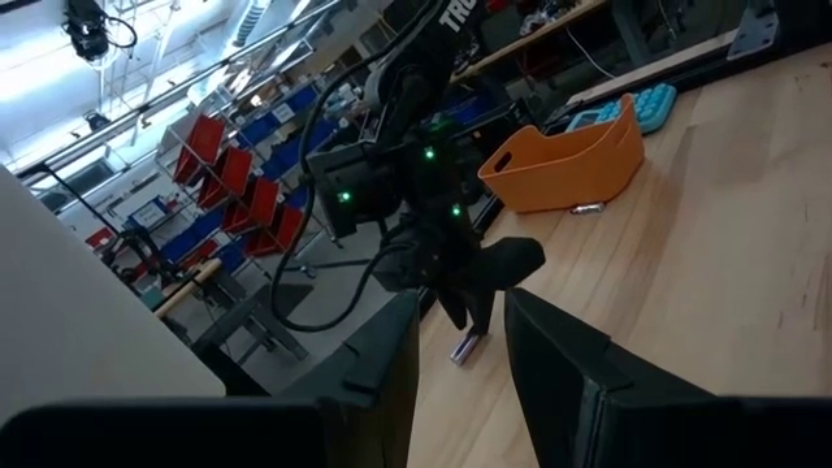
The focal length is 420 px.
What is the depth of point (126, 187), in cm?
363.4
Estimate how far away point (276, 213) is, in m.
3.674
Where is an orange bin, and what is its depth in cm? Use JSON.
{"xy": [562, 170], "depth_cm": 50.7}
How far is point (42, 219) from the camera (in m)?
0.244
